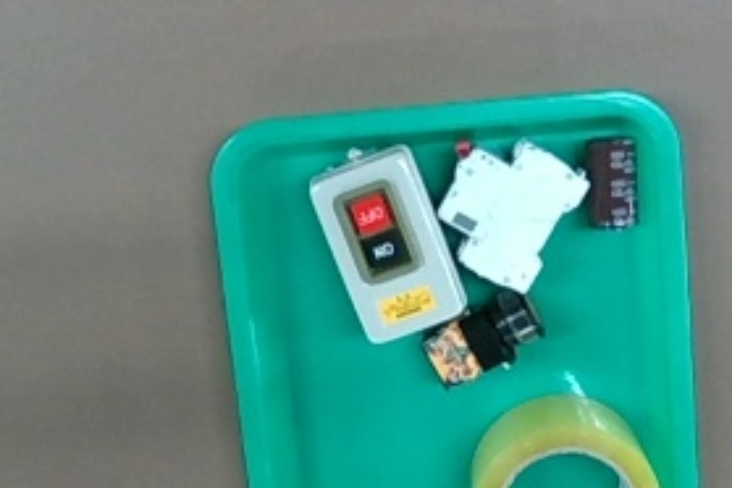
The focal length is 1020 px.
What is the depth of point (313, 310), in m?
0.60
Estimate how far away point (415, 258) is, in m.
0.55
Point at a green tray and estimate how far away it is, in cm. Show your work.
Location: (358, 442)
Opposite edges: (239, 398), (691, 356)
Size in the image = √((691 − 239)² + (398 − 356)²) = 454 px
Physical size ≈ 26.3 cm
Depth = focal length × physical size ÷ size in the image = 1020 × 26.3 ÷ 454 = 59.1 cm
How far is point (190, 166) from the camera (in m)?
0.59
